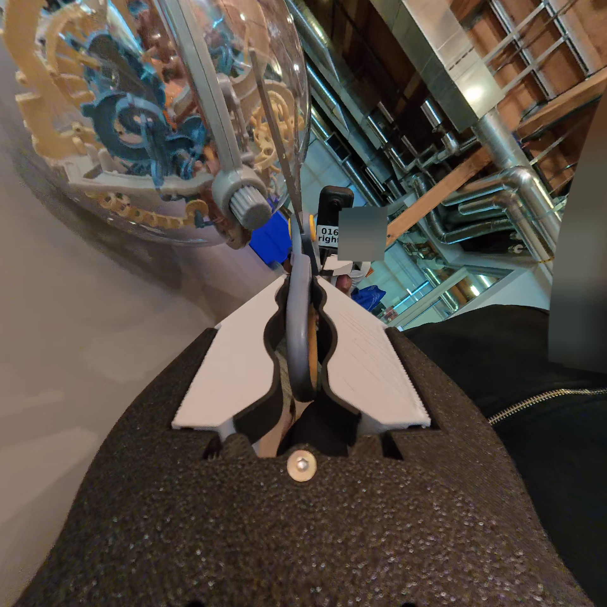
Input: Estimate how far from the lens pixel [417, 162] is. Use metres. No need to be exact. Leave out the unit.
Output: 3.89
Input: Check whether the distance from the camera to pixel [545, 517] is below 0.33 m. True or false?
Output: true
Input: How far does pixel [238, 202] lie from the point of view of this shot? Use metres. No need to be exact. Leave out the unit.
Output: 0.11
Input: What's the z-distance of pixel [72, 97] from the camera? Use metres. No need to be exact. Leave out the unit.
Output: 0.10
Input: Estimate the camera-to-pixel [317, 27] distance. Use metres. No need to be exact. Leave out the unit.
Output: 3.92
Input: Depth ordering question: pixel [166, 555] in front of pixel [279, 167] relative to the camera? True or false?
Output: true
